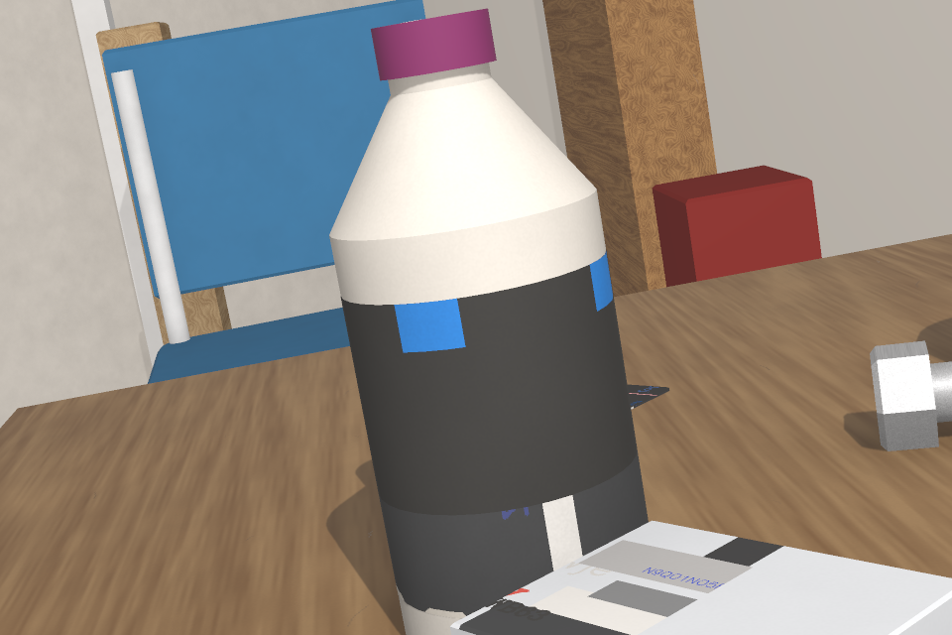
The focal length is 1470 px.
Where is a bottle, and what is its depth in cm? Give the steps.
Location: (480, 333)
Endpoints: (349, 343), (612, 294)
Size in the image = √((612 - 349)² + (343 - 294)²) = 268 px
Actual size ≈ 6.8 cm
Distance = focal length · actual size / size in the image = 1470 · 6.8 / 268 = 37.3 cm
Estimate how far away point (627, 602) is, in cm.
32.6
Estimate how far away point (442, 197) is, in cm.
34.9
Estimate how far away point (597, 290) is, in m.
0.366
